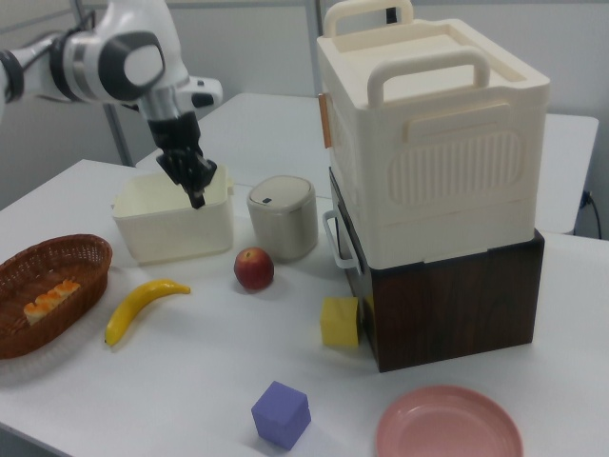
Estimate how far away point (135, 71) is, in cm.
76.2
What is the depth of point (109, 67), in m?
0.74
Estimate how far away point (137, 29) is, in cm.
77.7
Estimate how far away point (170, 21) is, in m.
0.83
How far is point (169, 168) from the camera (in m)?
0.98
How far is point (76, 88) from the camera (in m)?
0.77
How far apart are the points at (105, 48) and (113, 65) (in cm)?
2.3
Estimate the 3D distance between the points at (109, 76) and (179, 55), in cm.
14.4
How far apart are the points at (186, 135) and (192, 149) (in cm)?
2.7
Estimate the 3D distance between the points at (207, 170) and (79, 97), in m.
0.22
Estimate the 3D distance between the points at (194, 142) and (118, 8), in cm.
22.5
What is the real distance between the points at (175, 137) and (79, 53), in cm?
19.3
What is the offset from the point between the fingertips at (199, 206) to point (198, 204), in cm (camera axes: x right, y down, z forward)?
0.1, -0.3, -1.5
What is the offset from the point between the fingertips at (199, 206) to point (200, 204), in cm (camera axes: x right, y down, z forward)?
0.5, -0.3, -1.8
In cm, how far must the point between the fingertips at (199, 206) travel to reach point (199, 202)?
2.1
